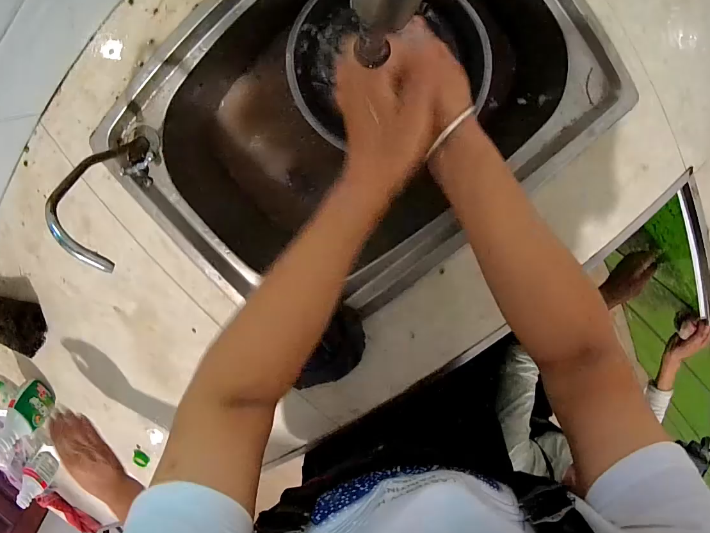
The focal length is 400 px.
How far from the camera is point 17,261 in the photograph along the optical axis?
440mm

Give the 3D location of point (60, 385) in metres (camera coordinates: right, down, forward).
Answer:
(-0.503, 0.210, 0.516)

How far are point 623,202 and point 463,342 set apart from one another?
0.265 m

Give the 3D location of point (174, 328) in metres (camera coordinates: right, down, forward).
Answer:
(-0.231, 0.081, 0.466)

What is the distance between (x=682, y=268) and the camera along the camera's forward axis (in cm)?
54.5

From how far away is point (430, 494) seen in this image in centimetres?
20.5

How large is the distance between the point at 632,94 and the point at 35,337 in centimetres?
87.1

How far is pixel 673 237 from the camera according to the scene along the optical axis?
533mm

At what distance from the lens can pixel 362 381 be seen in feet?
1.617

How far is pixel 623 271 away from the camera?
68.5 cm

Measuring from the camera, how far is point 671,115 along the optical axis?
13.42 inches

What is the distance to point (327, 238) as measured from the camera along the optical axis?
28.2 cm

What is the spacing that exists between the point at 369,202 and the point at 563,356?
7.45 inches

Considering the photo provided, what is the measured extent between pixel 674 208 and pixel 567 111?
313 millimetres

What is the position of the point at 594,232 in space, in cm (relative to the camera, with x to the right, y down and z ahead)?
(28.3, -3.7, 40.5)

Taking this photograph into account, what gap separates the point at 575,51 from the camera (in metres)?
0.334
